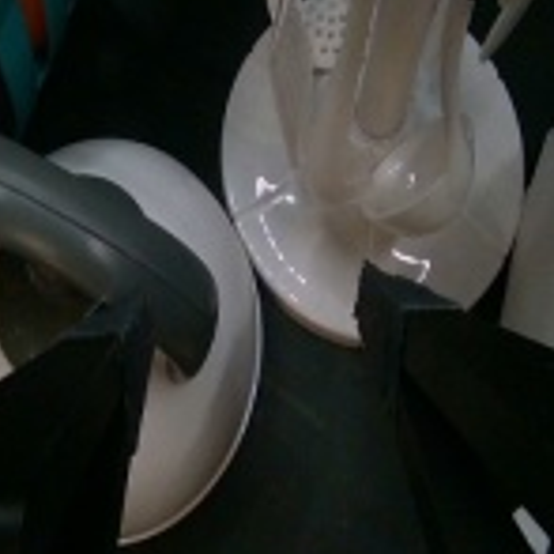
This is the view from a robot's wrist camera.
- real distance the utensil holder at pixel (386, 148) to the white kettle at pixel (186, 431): 11 cm.
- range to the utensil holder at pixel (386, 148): 22 cm.
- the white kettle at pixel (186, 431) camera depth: 20 cm.
